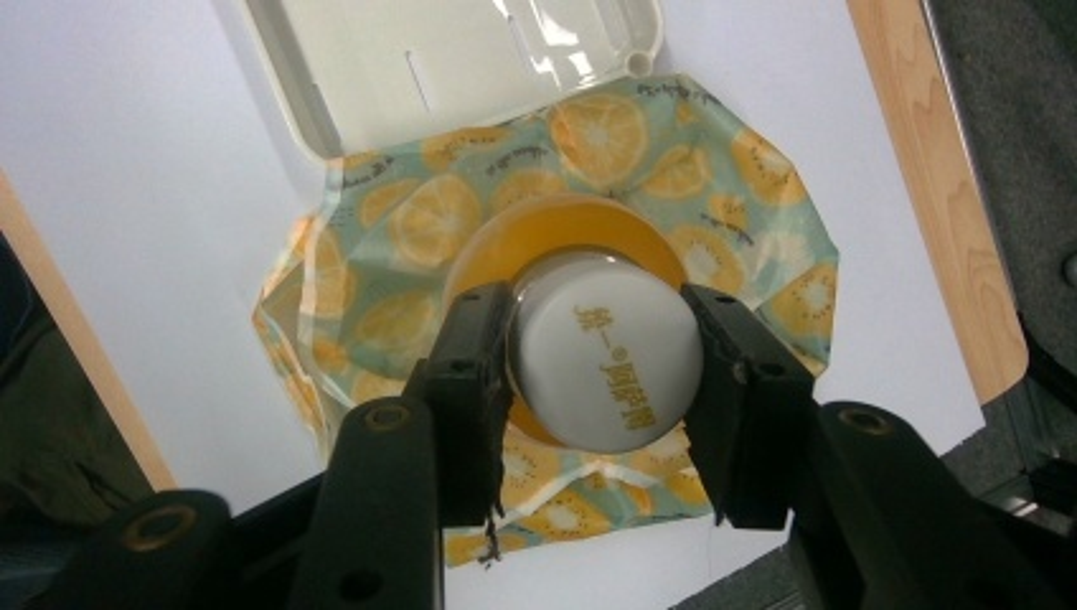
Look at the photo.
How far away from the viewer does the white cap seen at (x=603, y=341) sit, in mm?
Approximately 91 millimetres.
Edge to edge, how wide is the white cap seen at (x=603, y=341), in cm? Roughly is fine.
3 centimetres wide.
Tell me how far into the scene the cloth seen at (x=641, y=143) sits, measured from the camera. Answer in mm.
The cloth seen at (x=641, y=143) sits about 277 millimetres away.
